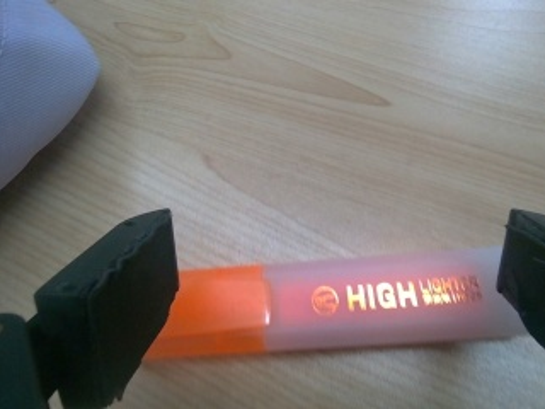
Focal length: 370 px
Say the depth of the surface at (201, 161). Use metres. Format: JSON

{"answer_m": 0.142}

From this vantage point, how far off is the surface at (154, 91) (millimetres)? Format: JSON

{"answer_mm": 159}

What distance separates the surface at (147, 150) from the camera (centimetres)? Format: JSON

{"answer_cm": 14.6}

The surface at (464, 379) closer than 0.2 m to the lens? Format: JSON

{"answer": true}

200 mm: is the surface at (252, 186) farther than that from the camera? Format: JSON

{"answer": false}

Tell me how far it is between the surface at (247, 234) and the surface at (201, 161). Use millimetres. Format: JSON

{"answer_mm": 35}

